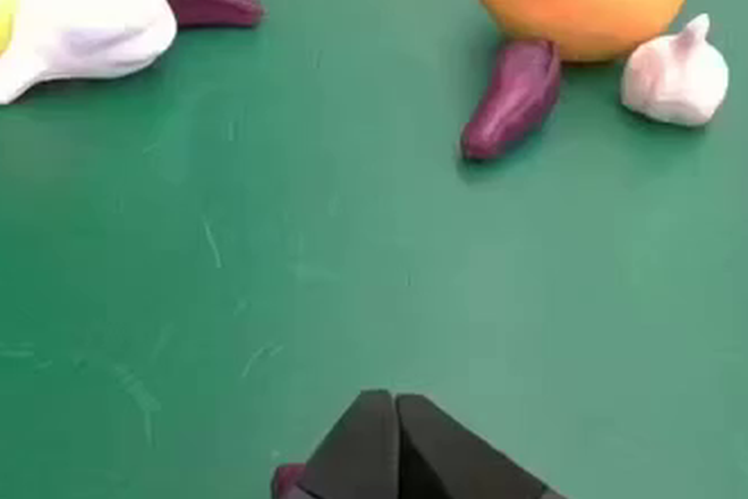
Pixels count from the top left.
<question>If the garlic bulb at pixel (x=674, y=82) were mistakenly moved to exactly where the eggplant at pixel (x=522, y=91) is, would it shift to the left or right?</question>
<answer>left</answer>
<question>If the next step is backing off from the garlic bulb at pixel (x=674, y=82), which way, left or right in the camera image, should the gripper head?</question>
<answer>left</answer>
<question>Would packing the eggplant at pixel (x=522, y=91) away shrink the tally of items left of the gripper in the camera's view?</question>
<answer>no</answer>
